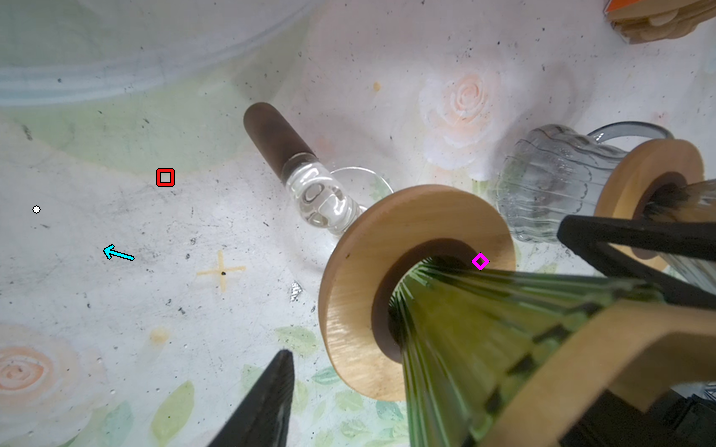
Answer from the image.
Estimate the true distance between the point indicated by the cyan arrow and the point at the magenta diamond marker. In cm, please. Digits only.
23.4
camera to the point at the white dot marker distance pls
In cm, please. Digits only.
17.5
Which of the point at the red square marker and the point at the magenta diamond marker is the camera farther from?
point at the red square marker
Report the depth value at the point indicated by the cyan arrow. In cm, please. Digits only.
19.3
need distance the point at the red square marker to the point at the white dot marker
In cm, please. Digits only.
7.2
